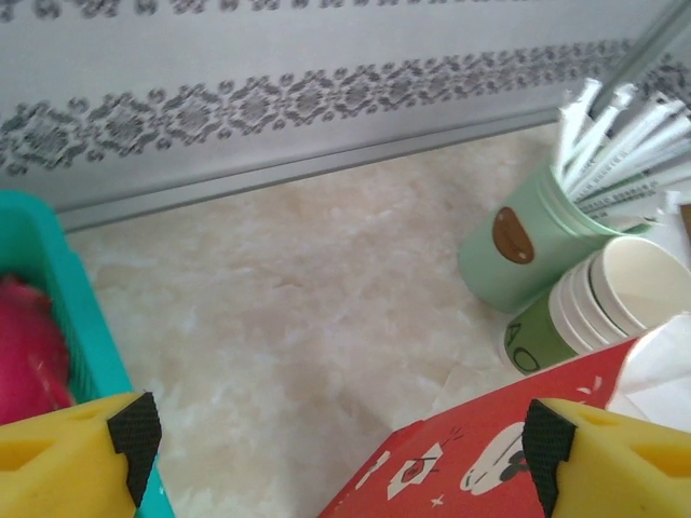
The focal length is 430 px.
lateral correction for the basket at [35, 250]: Left.
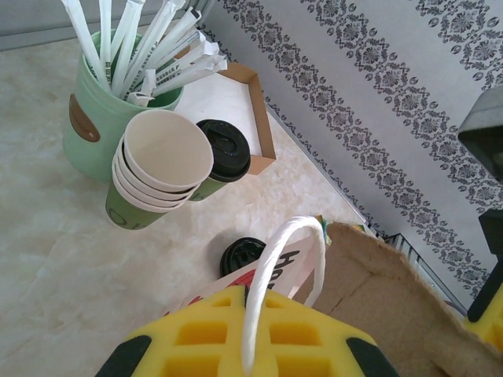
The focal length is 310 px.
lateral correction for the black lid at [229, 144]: Left.
